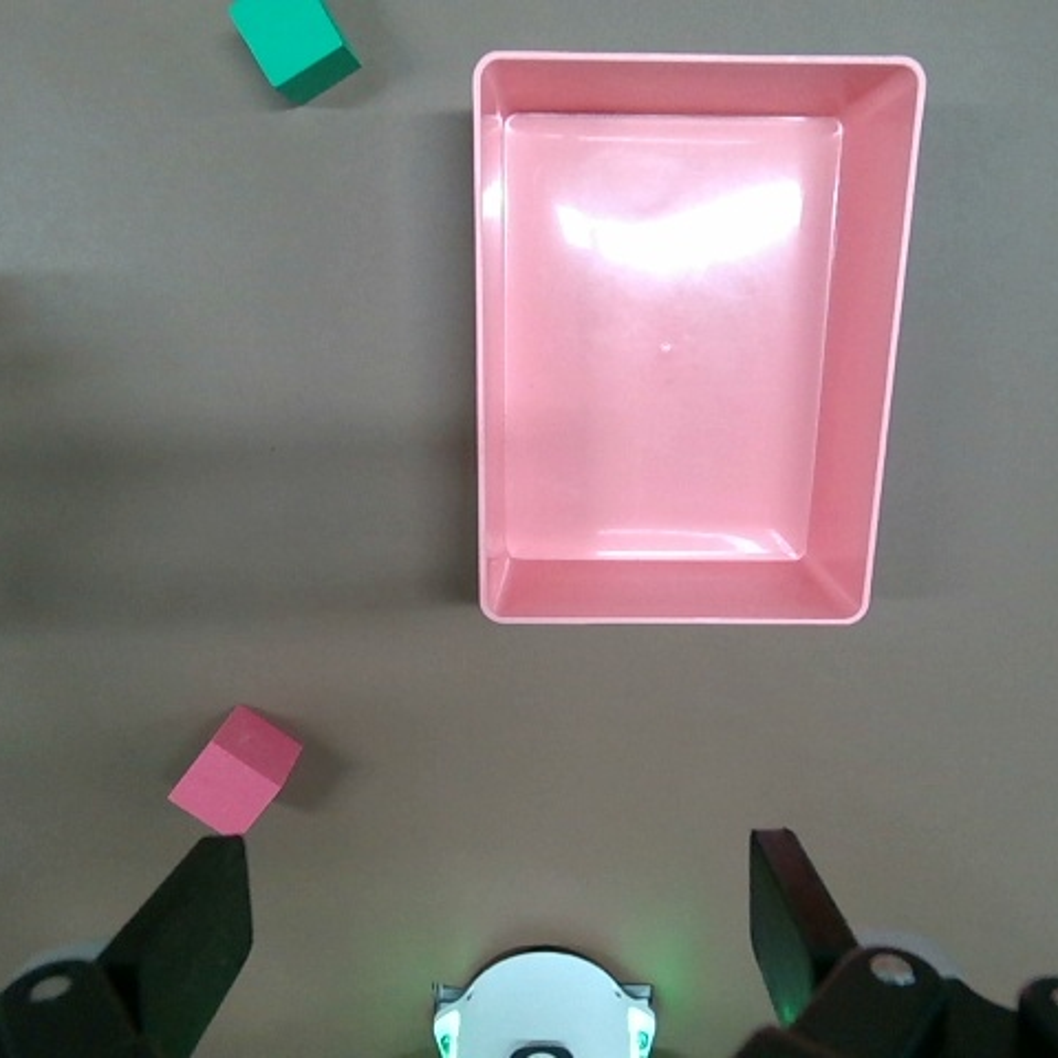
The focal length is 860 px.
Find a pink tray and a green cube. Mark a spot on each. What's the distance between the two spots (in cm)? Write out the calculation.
Pink tray: at (695, 214), depth ≈ 55.8 cm
Green cube: at (298, 45), depth ≈ 48.7 cm
Offset across the image ≈ 25.0 cm
Depth offset = 55.8 − 48.7 = 7.1 cm
Distance = √(offset across the image² + depth offset²) = √(25.0² + 7.1²) = 26.0 cm
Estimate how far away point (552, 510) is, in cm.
61.4
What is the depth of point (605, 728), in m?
0.661
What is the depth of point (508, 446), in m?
0.601
